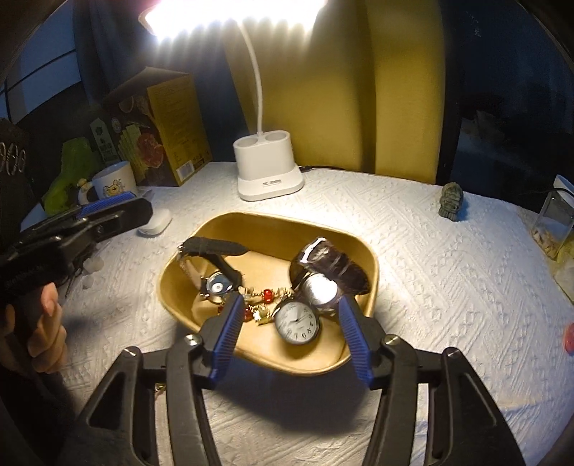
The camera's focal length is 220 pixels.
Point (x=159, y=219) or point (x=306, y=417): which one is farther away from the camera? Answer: Point (x=159, y=219)
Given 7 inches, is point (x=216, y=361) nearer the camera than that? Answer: Yes
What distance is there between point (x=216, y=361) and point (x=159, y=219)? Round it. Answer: Roughly 11 inches
